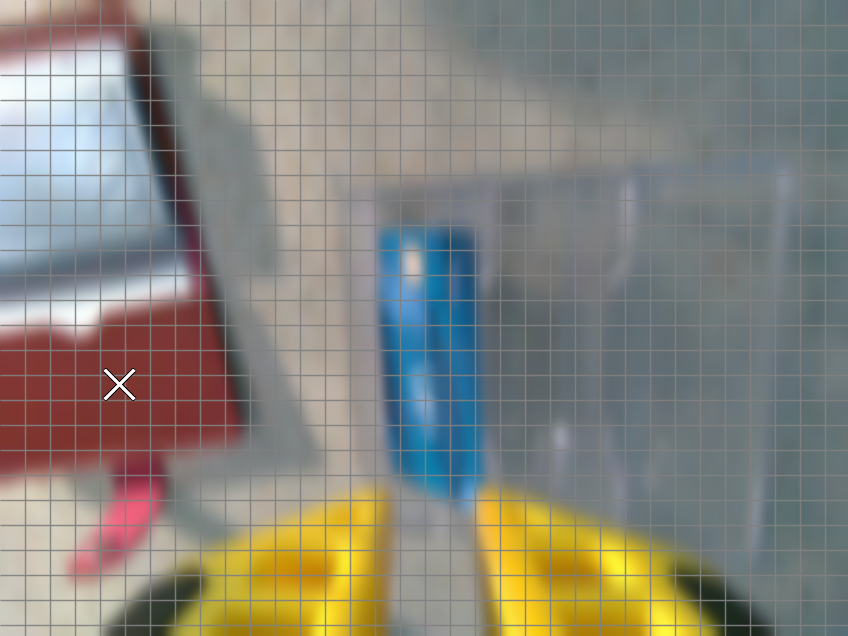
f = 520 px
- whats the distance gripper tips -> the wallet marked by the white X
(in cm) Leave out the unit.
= 15.7
